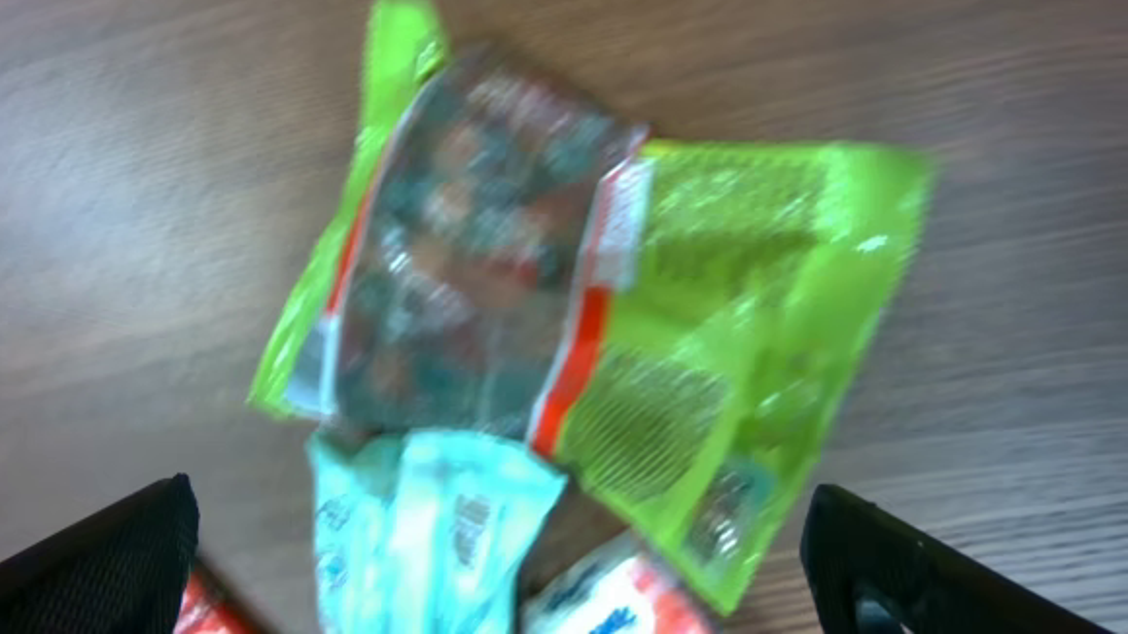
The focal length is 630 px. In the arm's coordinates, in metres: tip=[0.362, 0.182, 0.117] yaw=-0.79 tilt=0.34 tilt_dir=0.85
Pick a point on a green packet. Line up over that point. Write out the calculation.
Green packet: pixel (749, 242)
Spot straight below the gripper: (509, 372)
Gap right in the image ≈ 0.070 m
Gap up in the image ≈ 0.038 m
Image right, in the arm's axes = (cos(yaw), sin(yaw)) = (cos(-0.79), sin(-0.79)) = (0.704, -0.710)
Image up, in the arm's axes = (-sin(yaw), cos(yaw)) = (0.710, 0.704)
Move = gap right × image right + gap up × image up = 0.070 × (0.704, -0.710) + 0.038 × (0.710, 0.704) = (0.076, -0.023) m
New position = tip + move = (0.362, 0.182) + (0.076, -0.023) = (0.438, 0.159) m
Distance to move = √(0.076² + (-0.023)²) = 0.079 m
Lined up already (within 0.02 m)? 0.079 ≥ 0.02, so no
